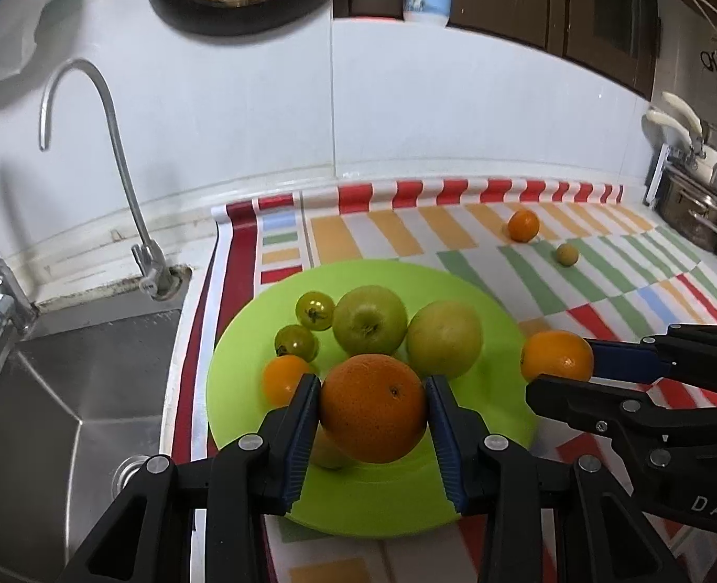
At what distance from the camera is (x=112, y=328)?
0.278 m

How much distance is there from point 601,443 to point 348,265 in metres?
0.251

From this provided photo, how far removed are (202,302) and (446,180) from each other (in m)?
0.327

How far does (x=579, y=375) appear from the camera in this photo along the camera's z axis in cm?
10.9

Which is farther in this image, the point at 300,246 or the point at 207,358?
the point at 300,246

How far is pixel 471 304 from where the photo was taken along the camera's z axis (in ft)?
0.799

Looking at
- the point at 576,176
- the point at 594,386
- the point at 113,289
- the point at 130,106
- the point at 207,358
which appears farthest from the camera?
the point at 576,176

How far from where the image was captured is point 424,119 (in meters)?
0.363

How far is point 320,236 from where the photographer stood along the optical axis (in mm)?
361

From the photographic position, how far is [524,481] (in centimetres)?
5.8

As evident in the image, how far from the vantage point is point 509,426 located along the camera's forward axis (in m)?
0.163

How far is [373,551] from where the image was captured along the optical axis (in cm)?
12.6

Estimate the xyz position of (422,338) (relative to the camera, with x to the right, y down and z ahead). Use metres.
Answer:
(0.038, 0.028, 0.187)

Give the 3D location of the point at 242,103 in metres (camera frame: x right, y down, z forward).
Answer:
(-0.132, -0.213, 0.303)

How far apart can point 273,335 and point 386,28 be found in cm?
35.0

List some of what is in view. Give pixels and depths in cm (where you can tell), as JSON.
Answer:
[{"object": "small orange fruit", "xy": [285, 376], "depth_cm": 17.8}, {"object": "steel sink", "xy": [62, 390]}, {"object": "small yellow-green fruit", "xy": [567, 254], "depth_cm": 30.6}, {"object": "green plate", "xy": [370, 509], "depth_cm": 13.3}]

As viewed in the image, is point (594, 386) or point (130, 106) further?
point (130, 106)

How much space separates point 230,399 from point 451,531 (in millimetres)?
151
